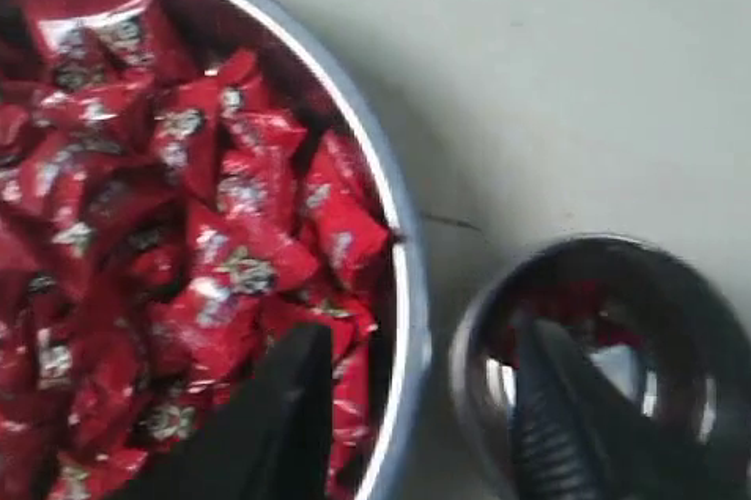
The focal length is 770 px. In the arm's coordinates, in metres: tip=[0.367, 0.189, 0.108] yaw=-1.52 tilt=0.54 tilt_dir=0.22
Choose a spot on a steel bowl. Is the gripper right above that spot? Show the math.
Steel bowl: at (219, 13)
Going straight down, the gripper lands at: (445, 354)
Gap right in the picture ~ -0.074 m
Gap up in the picture ~ 0.100 m
Picture right, in the arm's axes = (cos(yaw), sin(yaw)) = (cos(-1.52), sin(-1.52)) = (0.051, -0.999)
Picture up, in the arm's axes = (-sin(yaw), cos(yaw)) = (0.999, 0.051)
Move = gap right * picture right + gap up * picture up = -0.074 * (0.051, -0.999) + 0.100 * (0.999, 0.051) = (0.096, 0.079) m
Goal = tip + move = (0.367, 0.189) + (0.096, 0.079) = (0.463, 0.268) m
Length of the move = sqrt(0.096**2 + 0.079**2) = 0.124 m
Lined up (within 0.02 m)? 0.124 >= 0.02, so no
